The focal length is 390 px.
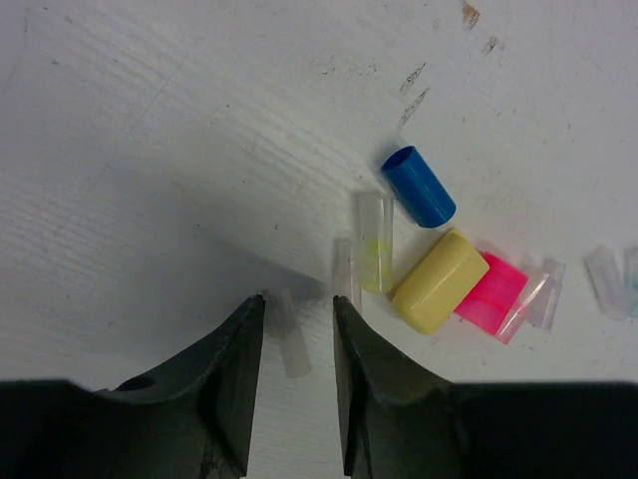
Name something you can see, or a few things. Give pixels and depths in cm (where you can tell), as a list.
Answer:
- translucent pink cap [490,293]: 16.7 cm
- stubby clear cap [287,337]
- rounded yellow cap [440,281]: 15.4 cm
- glossy blue cap [419,187]: 14.4 cm
- table [150,150]: 12.6 cm

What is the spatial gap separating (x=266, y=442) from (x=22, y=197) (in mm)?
131

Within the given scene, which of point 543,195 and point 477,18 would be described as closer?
point 477,18

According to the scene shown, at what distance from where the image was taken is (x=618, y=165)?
18.6 cm

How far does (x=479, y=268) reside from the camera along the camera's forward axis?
0.16m

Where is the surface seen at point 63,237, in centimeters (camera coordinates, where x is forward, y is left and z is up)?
(12.5, 8.5, 0.2)

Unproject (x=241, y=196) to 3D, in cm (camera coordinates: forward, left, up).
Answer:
(13.9, 3.0, 1.7)

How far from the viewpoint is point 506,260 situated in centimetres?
18.0

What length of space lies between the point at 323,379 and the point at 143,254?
3.53 inches

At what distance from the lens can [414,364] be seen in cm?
8.7

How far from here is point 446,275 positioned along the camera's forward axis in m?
0.15

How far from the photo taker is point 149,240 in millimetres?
133

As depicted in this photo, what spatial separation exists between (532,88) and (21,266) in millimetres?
203

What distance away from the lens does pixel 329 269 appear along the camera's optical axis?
0.16 m

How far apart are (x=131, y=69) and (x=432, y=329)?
0.468 ft

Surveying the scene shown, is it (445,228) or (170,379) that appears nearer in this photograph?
(170,379)

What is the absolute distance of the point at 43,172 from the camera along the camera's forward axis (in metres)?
0.12

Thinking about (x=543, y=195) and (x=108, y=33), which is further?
(x=543, y=195)
